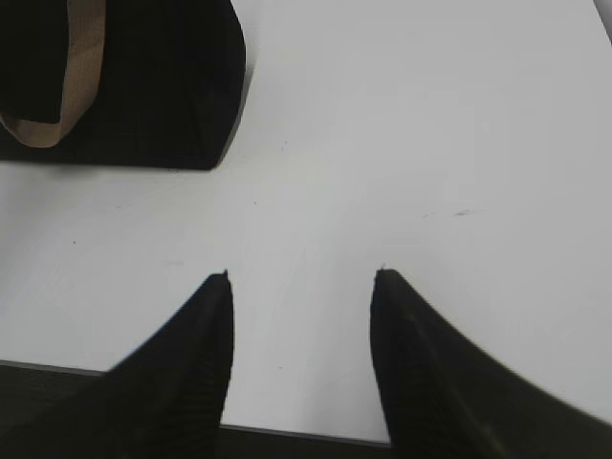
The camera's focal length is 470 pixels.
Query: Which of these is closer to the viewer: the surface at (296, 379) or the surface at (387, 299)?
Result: the surface at (387, 299)
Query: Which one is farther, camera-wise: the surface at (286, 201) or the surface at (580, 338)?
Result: the surface at (286, 201)
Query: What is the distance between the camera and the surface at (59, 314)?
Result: 14.1 inches
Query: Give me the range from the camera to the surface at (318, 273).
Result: 14.4 inches
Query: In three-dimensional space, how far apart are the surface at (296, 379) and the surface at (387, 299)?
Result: 9.6 inches
